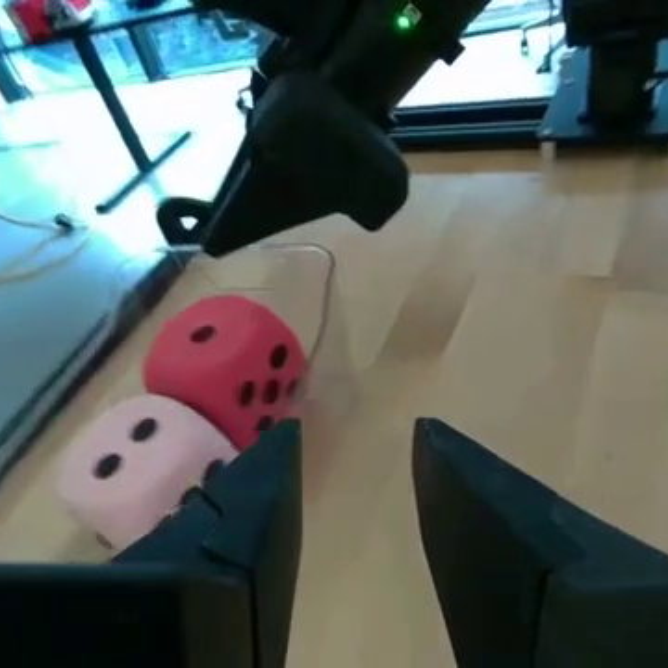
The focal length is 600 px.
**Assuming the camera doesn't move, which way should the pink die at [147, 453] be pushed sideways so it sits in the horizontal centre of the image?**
Right.

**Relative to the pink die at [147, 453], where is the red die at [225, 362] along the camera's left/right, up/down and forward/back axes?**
Right: 3.9 cm / up: 4.9 cm / forward: 3.6 cm.

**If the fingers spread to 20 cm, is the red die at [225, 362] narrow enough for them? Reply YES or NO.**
YES.

